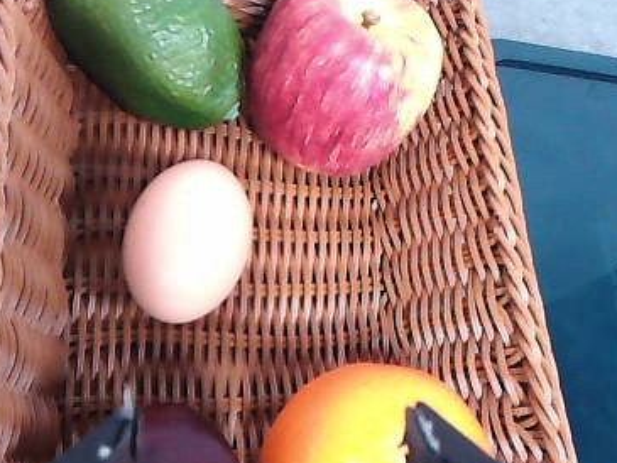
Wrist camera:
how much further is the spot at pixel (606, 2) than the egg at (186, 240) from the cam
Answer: approx. 21.2 centimetres
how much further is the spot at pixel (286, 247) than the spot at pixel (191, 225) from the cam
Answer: approx. 5.7 centimetres
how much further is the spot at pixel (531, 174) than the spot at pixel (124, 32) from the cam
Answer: approx. 12.2 centimetres
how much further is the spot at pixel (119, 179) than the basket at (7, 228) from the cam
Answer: approx. 7.3 centimetres
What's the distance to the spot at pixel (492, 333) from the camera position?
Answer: approx. 28.6 centimetres
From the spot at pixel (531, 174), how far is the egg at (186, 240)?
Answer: approx. 20.6 centimetres
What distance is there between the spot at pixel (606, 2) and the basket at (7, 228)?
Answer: approx. 38.3 centimetres
